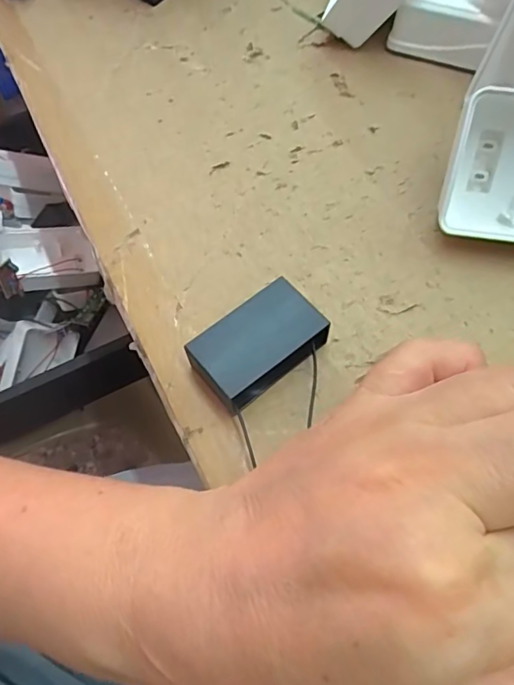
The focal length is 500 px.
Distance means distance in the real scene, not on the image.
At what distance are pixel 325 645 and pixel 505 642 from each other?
0.03 metres

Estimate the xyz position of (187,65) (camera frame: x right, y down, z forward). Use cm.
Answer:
(-3.9, -15.6, 28.5)

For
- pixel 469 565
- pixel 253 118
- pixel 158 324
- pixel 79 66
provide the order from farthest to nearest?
pixel 79 66 → pixel 253 118 → pixel 158 324 → pixel 469 565

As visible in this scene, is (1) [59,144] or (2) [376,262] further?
(1) [59,144]

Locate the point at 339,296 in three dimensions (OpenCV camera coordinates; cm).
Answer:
(3.5, -2.0, 21.4)

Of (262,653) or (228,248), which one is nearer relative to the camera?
(262,653)

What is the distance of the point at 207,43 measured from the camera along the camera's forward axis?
0.29 m

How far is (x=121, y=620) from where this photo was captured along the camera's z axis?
0.405 ft

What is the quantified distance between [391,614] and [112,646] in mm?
74

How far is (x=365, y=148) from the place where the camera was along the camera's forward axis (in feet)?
0.82

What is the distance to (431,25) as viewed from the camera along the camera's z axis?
0.877 feet

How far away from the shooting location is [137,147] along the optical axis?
0.835 feet

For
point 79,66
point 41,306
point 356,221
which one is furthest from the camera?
point 41,306

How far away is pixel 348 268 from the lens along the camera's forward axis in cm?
21.9

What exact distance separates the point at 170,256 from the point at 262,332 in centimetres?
6.5

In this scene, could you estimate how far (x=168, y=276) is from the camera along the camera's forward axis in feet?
0.72

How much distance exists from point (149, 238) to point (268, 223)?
0.06 meters

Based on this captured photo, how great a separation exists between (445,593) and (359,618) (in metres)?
0.02

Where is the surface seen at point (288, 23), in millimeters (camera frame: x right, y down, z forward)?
(19, -190, 301)

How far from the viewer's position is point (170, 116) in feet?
0.88

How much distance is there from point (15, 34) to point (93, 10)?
4.9cm

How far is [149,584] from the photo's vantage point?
12.3cm

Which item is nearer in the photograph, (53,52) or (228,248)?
(228,248)
